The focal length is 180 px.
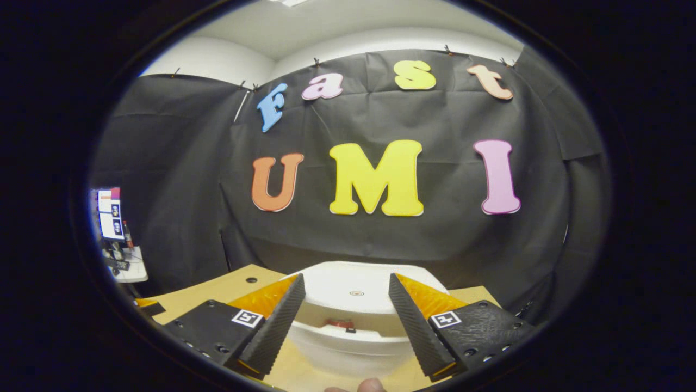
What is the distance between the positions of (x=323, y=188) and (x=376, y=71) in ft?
2.332

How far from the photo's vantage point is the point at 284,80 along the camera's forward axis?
0.806 metres

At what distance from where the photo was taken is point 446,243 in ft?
1.709

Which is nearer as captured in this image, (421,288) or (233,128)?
(421,288)

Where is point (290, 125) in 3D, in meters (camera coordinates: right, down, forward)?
(-0.303, -0.435, 0.760)

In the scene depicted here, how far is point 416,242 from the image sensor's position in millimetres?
564

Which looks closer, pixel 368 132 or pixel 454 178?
pixel 454 178

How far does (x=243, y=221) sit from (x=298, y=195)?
412 millimetres

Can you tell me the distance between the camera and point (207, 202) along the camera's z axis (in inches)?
31.34

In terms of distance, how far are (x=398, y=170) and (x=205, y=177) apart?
1.085 metres

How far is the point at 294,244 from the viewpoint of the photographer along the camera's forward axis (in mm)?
730

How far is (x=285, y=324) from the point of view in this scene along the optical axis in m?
0.080

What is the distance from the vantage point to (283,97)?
0.791 m

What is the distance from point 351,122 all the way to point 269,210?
591 millimetres

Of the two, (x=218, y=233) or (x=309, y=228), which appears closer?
(x=309, y=228)

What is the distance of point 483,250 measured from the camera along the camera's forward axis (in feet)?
1.541

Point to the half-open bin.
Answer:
(348, 337)

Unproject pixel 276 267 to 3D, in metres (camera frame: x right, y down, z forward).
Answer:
(-0.381, 0.380, 0.775)
